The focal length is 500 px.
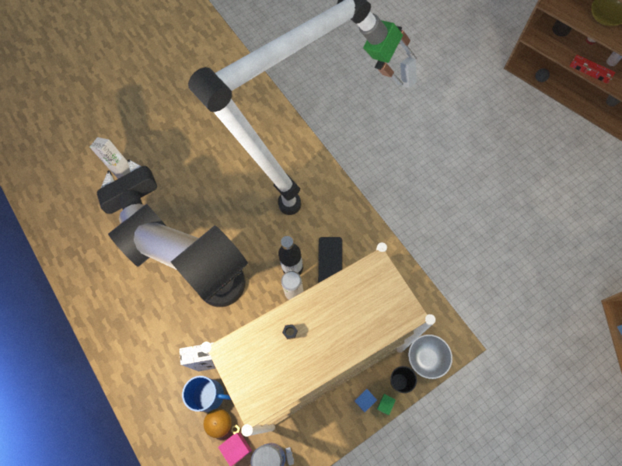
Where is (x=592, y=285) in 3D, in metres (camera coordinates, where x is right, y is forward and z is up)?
(1.237, 2.199, -0.230)

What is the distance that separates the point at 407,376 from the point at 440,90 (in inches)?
68.18

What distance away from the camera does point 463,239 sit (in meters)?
2.290

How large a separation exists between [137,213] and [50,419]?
472 mm

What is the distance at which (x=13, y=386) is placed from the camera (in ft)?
3.100

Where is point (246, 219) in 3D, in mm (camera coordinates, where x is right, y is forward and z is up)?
(-194, 1512, 41)

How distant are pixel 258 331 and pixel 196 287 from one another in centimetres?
14.6

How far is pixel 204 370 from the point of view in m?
1.351

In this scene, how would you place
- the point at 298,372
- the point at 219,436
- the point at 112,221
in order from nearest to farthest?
the point at 298,372 → the point at 219,436 → the point at 112,221

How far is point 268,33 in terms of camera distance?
2.738 m

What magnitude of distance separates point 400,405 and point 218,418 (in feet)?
1.550

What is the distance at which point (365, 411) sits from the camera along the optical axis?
129.0 centimetres

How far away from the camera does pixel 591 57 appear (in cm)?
235.7

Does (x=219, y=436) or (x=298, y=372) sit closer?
(x=298, y=372)

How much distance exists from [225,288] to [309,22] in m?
0.716

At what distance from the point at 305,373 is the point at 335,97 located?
75.23 inches

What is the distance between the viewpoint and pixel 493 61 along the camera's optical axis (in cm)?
263.1

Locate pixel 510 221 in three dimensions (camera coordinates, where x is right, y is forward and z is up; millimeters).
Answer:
(922, 2314, 52)

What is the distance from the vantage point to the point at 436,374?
132.0cm

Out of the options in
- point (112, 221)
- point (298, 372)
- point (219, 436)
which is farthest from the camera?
point (112, 221)

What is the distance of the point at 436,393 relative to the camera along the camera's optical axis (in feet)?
6.758

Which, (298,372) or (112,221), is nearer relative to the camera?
(298,372)

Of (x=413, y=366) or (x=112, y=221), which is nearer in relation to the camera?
(x=413, y=366)
